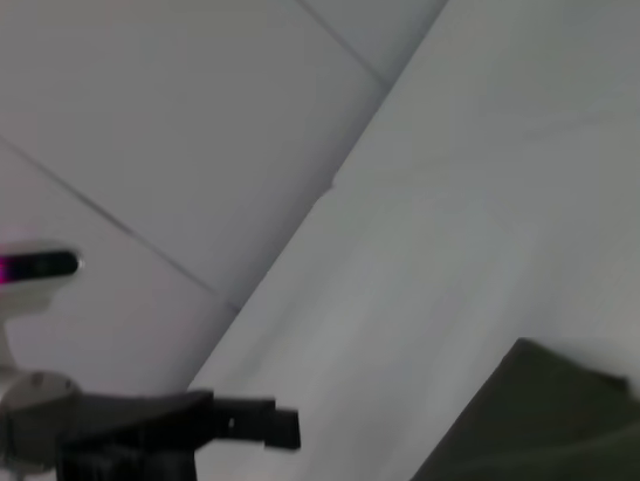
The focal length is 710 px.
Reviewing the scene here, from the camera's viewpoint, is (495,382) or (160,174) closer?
(495,382)

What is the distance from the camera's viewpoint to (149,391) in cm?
93.9

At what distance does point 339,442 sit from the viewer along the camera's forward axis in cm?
51.9

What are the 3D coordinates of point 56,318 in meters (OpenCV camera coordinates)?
(-0.326, 0.097, 0.896)

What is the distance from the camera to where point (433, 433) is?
1.442 feet

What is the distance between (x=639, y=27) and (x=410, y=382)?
1.103ft

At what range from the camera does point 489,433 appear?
397 mm

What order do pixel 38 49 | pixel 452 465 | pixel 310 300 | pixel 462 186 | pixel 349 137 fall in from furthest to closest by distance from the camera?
pixel 349 137
pixel 38 49
pixel 310 300
pixel 462 186
pixel 452 465

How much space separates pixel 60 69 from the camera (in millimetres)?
888

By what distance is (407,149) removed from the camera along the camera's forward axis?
31.46 inches

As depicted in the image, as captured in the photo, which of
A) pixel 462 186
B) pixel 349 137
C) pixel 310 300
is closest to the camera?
pixel 462 186

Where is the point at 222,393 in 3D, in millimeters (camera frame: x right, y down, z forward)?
(-104, 164, 763)

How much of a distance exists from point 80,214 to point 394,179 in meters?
0.405

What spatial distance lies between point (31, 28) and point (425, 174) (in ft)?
1.688

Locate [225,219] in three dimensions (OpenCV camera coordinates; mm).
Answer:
(-130, -29, 980)

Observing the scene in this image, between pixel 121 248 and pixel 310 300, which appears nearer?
pixel 310 300

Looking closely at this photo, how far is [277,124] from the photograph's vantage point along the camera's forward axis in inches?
39.72

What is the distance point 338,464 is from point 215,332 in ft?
1.607

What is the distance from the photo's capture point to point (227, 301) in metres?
0.982

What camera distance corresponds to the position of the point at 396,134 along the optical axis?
0.868m

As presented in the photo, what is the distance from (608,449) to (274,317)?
0.508m

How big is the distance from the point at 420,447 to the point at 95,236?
1.965 feet

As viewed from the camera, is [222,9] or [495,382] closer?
[495,382]
